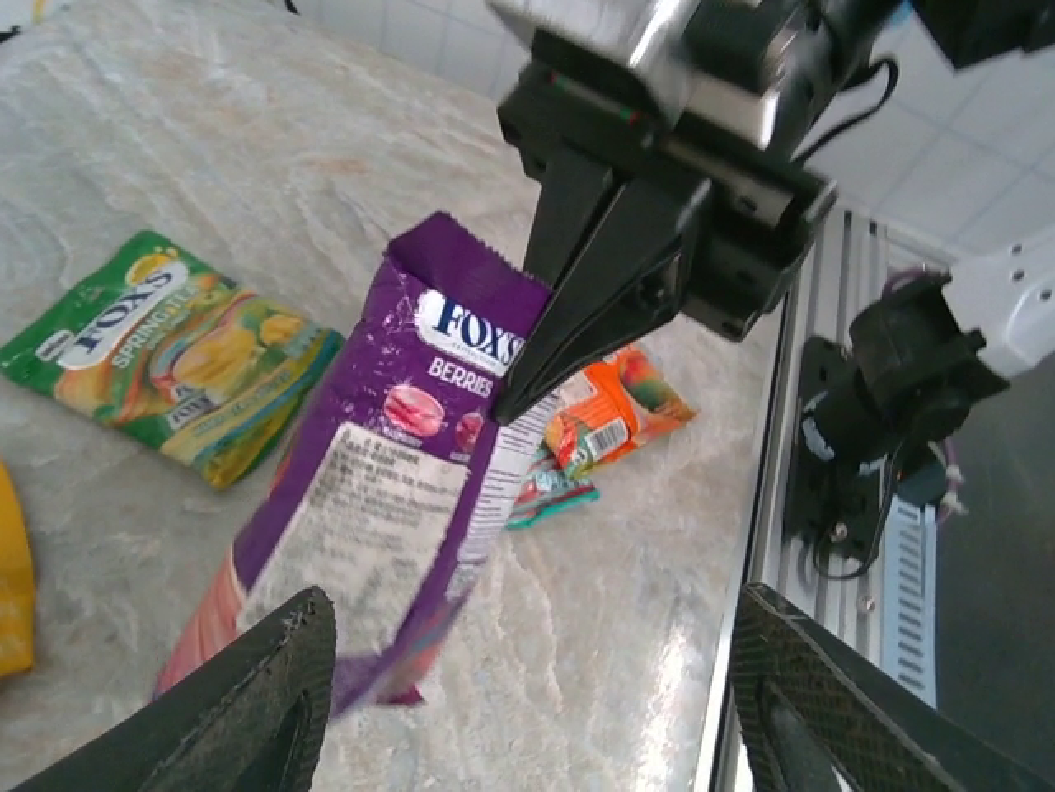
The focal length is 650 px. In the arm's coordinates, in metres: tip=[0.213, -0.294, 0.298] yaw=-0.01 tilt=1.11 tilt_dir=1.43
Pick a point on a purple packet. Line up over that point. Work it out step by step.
Purple packet: pixel (375, 485)
Where the gripper would land: (397, 782)
Gap right in the image ≈ -0.026 m
Gap up in the image ≈ 0.047 m
Image right, in the arm's axes = (cos(yaw), sin(yaw)) = (cos(-0.01), sin(-0.01)) = (1.000, -0.010)
Image up, in the arm's axes = (-sin(yaw), cos(yaw)) = (0.010, 1.000)
Move = gap right × image right + gap up × image up = -0.026 × (1.000, -0.010) + 0.047 × (0.010, 1.000) = (-0.026, 0.047) m
New position = tip + move = (0.213, -0.294) + (-0.026, 0.047) = (0.187, -0.247) m
Length of the move = √((-0.026)² + 0.047²) = 0.054 m
Lined up to begin with (within 0.02 m)? 0.054 ≥ 0.02, so no
